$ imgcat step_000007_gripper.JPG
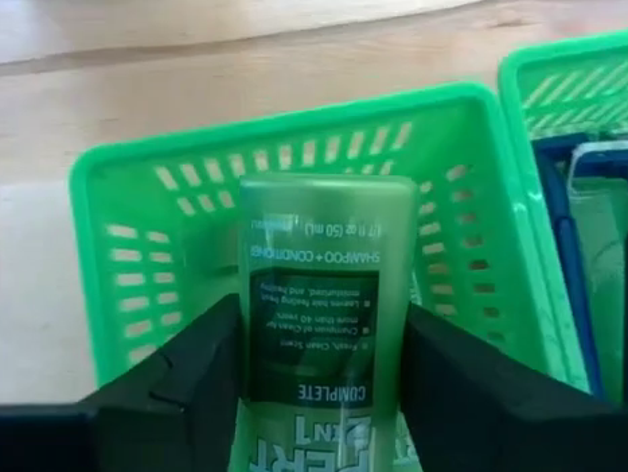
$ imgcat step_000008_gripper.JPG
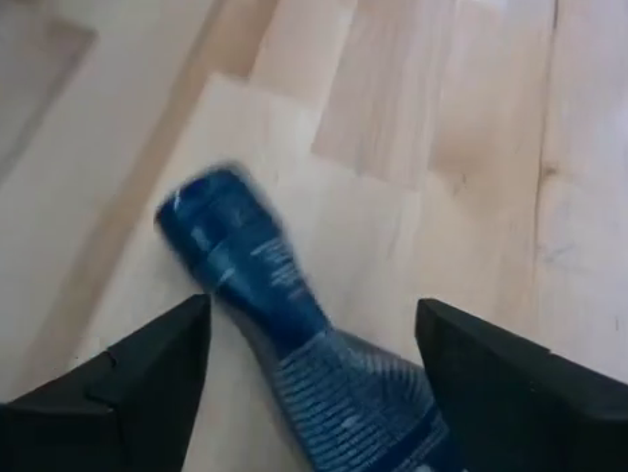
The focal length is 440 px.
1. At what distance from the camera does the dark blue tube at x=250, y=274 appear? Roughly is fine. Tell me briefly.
In this image, the depth of the dark blue tube at x=250, y=274 is roughly 11 cm.
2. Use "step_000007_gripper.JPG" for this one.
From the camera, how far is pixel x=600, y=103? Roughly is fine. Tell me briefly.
From the lens, pixel x=600, y=103 is about 16 cm away.
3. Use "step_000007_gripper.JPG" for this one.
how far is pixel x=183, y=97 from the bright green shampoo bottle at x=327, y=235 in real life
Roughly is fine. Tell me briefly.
The distance from the bright green shampoo bottle at x=327, y=235 to pixel x=183, y=97 is 12 cm.
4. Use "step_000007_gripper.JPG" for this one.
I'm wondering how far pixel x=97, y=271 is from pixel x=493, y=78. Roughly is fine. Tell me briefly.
distance from pixel x=493, y=78 to pixel x=97, y=271 is roughly 17 cm
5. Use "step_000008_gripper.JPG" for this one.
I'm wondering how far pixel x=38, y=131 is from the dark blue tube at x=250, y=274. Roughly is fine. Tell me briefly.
Measured in 3D, the distance from the dark blue tube at x=250, y=274 to pixel x=38, y=131 is 9 cm.
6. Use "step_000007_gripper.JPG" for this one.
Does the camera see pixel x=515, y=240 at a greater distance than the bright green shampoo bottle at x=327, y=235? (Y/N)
Y.
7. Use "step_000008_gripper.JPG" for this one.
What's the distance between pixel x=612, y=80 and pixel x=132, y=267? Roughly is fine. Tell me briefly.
distance from pixel x=612, y=80 to pixel x=132, y=267 is roughly 23 cm
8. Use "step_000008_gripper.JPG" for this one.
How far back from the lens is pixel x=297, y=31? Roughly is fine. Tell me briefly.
Relative to the camera, pixel x=297, y=31 sits at a depth of 18 cm.
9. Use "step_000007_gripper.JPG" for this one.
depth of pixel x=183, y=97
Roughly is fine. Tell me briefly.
The camera sees pixel x=183, y=97 at a depth of 17 cm.
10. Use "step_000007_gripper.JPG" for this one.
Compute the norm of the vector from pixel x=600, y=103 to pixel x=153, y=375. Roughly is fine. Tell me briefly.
The distance from pixel x=600, y=103 to pixel x=153, y=375 is 17 cm.
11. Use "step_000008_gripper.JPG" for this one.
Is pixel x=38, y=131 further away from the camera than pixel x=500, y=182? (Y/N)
N.
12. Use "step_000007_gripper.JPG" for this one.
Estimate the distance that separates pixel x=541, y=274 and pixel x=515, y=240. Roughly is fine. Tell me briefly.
Taking depth into account, pixel x=541, y=274 and pixel x=515, y=240 are 1 cm apart.
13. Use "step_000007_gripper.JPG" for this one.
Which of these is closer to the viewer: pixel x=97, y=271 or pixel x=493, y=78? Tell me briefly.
Weighing pixel x=97, y=271 against pixel x=493, y=78 for camera distance, the nearer is pixel x=97, y=271.
